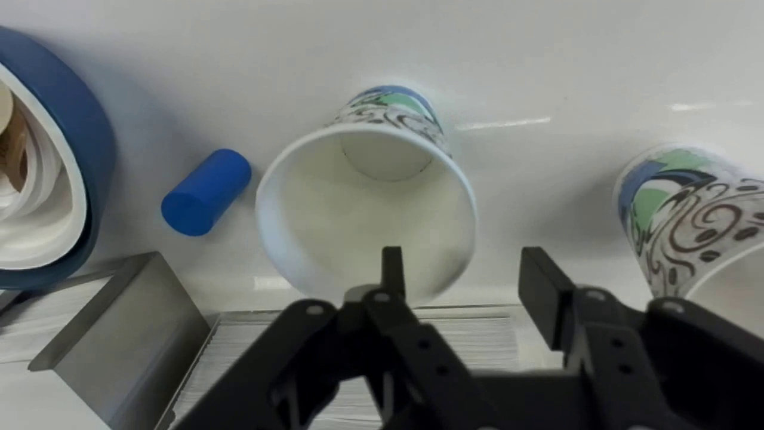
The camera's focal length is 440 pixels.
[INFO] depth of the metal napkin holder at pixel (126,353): 301 millimetres
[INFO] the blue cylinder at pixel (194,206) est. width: 29 millimetres
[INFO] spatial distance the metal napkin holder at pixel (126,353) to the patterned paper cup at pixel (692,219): 343 millimetres
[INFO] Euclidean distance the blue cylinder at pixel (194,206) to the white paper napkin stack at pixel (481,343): 208 millimetres
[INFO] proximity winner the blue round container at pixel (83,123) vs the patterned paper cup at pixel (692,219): The patterned paper cup
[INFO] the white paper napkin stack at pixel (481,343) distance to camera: 308 millimetres
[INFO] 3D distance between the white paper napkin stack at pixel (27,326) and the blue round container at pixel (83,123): 174 millimetres
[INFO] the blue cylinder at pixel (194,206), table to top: 64 millimetres
